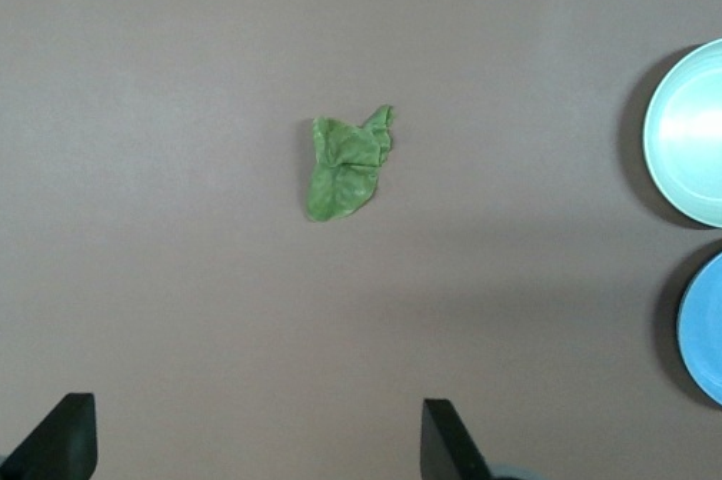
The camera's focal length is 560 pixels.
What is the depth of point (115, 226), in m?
0.618
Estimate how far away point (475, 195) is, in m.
0.601
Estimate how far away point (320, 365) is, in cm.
62.0
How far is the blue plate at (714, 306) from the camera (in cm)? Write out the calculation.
Physical size ~ 14.7 cm
Opposite edges: (712, 259), (712, 397)
Size in pixels = 397 - 259 = 138 px
Distance = focal length * physical size / size in pixels = 560 * 14.7 / 138 = 59.7 cm
